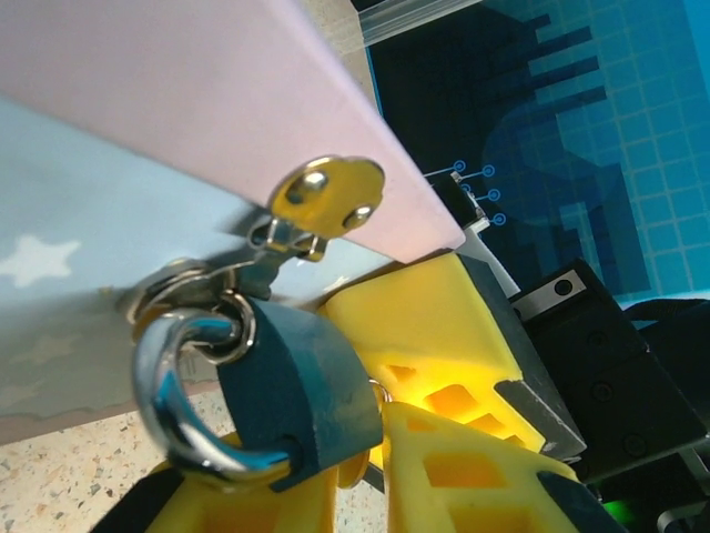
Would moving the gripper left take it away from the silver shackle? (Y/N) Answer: N.
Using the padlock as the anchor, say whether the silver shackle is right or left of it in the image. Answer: Left.
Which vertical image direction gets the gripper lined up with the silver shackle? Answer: Up.
